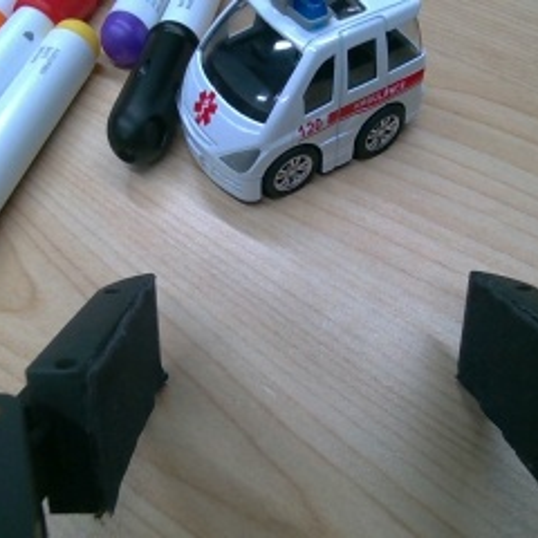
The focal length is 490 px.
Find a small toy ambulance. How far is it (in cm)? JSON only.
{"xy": [303, 86], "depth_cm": 10.6}
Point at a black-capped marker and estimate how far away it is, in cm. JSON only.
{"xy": [149, 95], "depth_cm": 12.8}
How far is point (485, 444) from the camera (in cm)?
9.9
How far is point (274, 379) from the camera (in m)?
0.106
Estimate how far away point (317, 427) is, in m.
0.101
